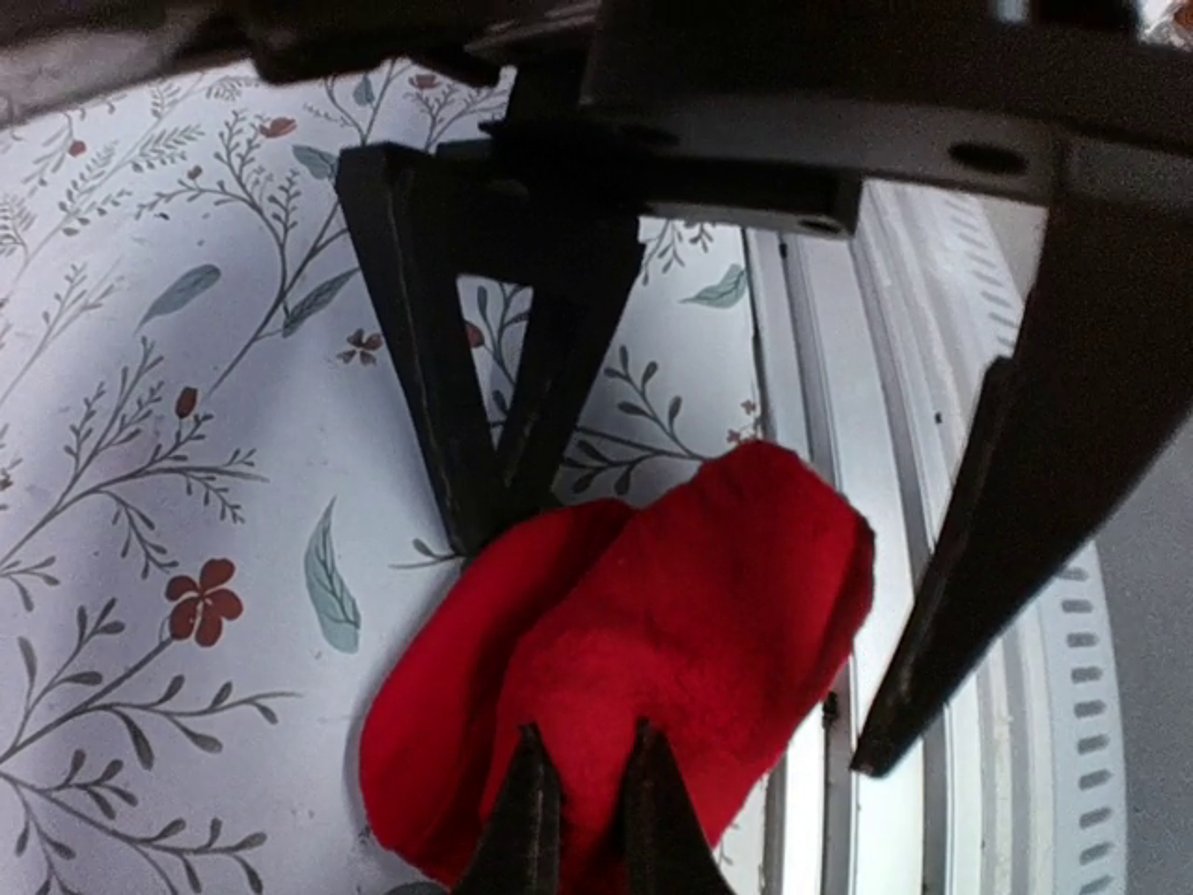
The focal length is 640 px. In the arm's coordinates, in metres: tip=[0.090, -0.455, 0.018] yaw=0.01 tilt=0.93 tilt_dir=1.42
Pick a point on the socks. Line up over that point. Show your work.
Socks: at (653, 634)
Where the gripper would land: (568, 757)
Offset right in the picture ≈ 0.006 m
Offset up in the picture ≈ 0.019 m
Picture right, in the arm's axes = (cos(yaw), sin(yaw)) = (cos(0.01), sin(0.01)) = (1.000, 0.010)
Picture up, in the arm's axes = (-sin(yaw), cos(yaw)) = (-0.010, 1.000)
Move = offset right × picture right + offset up × picture up = 0.006 × (1.000, 0.010) + 0.019 × (-0.010, 1.000) = (0.006, 0.019) m
Goal = tip + move = (0.090, -0.455) + (0.006, 0.019) = (0.096, -0.436) m
Length of the move = √(0.006² + 0.019²) = 0.01992 m
Already lined up (within 0.02 m)? 0.01992 < 0.02, so yes
